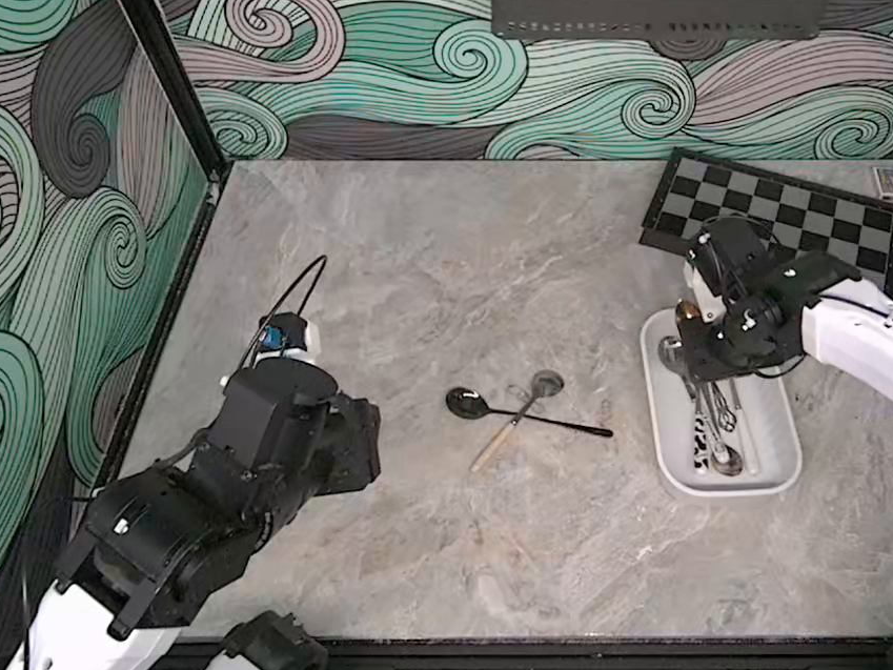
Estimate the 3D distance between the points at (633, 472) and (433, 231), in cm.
46.3
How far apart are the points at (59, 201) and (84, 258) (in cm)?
8.5
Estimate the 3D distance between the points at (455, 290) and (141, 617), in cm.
68.5
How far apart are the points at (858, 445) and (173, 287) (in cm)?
97.6
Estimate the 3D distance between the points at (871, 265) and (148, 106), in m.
1.048
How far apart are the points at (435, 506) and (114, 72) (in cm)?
69.8
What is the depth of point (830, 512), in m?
0.878
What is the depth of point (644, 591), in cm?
82.3
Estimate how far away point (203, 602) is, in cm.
46.4
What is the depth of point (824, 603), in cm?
81.4
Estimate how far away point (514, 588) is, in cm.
82.3
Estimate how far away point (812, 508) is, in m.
0.883
